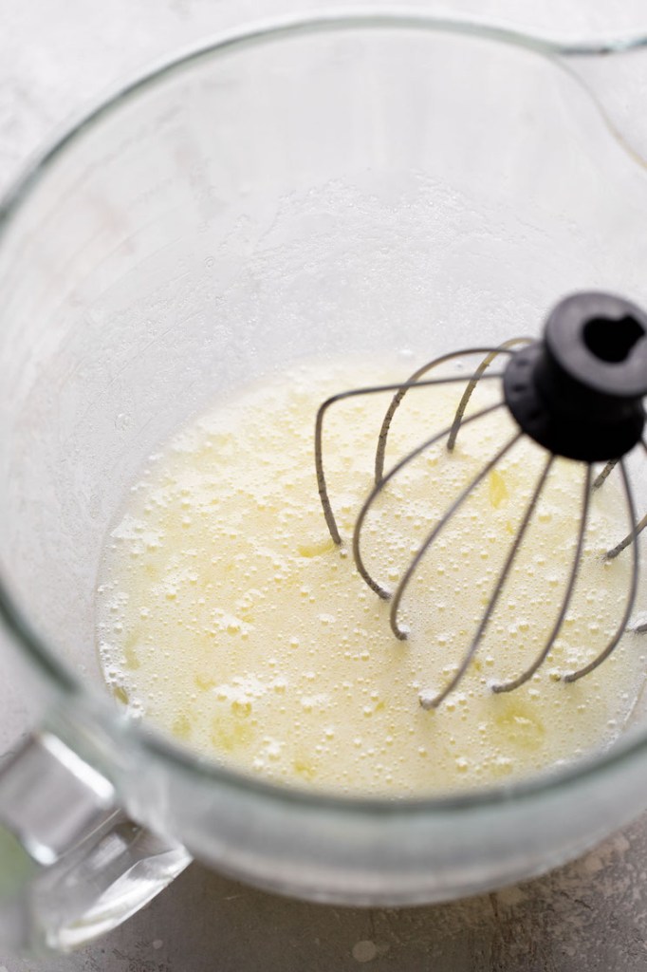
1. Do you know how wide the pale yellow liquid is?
16.6 cm.
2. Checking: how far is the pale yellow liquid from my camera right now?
55.1 cm.
